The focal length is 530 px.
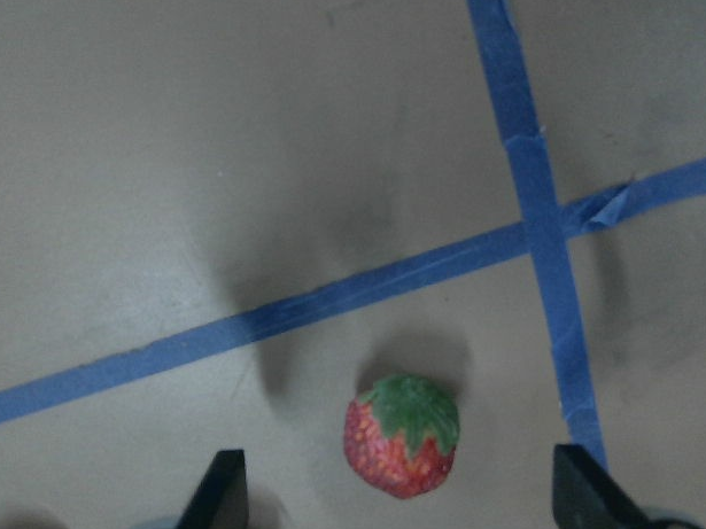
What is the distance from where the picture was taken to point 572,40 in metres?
0.128

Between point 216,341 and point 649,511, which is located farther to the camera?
point 649,511

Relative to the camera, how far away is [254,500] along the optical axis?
6.80 inches

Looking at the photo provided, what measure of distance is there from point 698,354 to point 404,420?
94 millimetres

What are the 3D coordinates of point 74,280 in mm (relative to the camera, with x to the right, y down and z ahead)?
(-76, 4, 145)

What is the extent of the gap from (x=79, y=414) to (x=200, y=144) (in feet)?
0.299

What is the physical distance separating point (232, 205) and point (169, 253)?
22 mm

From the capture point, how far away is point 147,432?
6.39 inches

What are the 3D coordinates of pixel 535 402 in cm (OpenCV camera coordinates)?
(5.6, 4.2, 16.2)

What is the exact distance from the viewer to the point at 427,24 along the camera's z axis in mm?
126

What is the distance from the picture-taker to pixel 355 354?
0.155 m

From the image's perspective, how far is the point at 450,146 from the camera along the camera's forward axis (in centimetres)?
13.5

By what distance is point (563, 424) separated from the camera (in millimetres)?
166

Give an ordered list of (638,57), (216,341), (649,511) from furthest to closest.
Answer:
(649,511) → (216,341) → (638,57)

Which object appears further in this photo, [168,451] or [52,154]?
[168,451]

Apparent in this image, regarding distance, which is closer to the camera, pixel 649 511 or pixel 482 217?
pixel 482 217

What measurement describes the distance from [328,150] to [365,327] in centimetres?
5.1

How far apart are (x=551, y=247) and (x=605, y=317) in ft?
0.093

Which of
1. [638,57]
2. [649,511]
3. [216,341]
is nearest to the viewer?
[638,57]

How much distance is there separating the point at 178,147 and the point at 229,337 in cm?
5.4

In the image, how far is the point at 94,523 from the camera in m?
0.174

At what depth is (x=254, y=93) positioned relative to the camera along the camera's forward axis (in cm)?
13.0

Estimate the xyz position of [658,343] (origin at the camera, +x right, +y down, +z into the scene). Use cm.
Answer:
(9.0, 2.3, 15.6)
